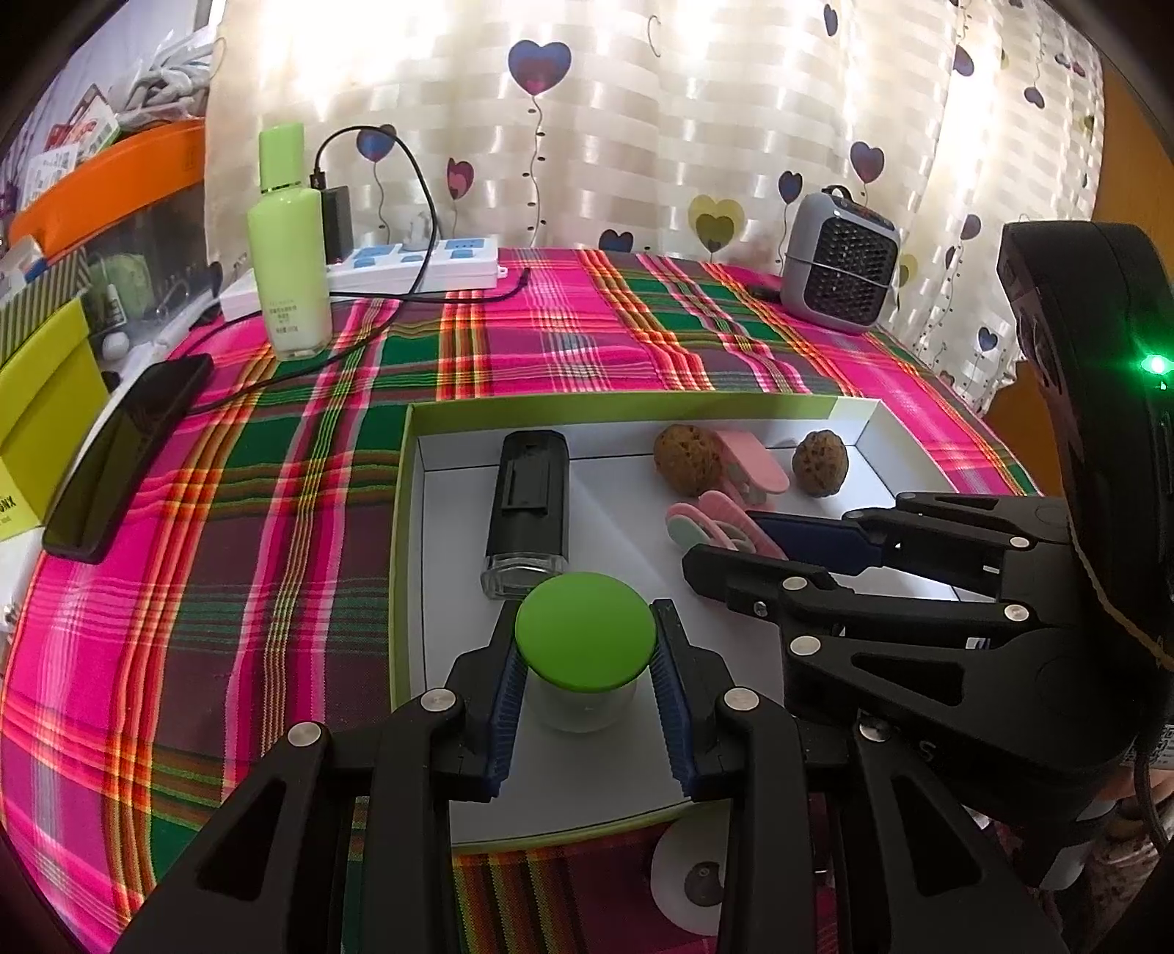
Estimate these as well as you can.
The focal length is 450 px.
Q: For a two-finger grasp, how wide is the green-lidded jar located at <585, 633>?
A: About 3.1 centimeters
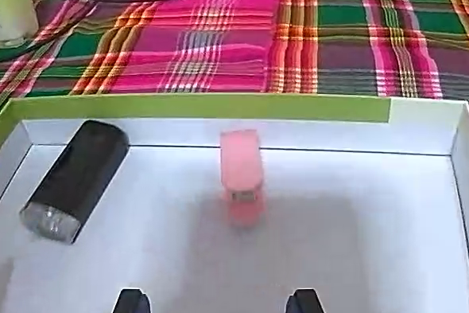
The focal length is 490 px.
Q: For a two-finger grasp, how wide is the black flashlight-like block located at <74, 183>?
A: About 2.9 centimeters
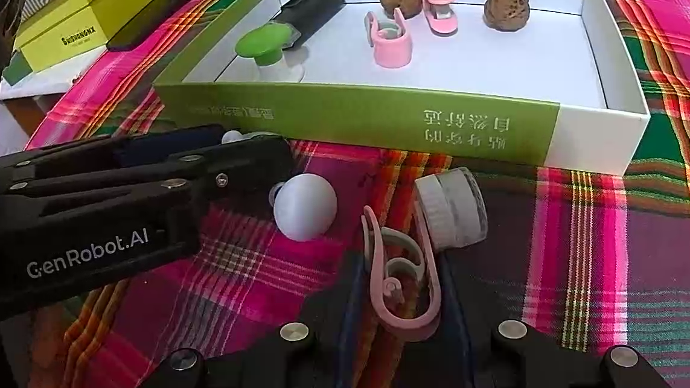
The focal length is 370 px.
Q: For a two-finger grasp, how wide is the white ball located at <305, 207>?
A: About 2.5 centimeters
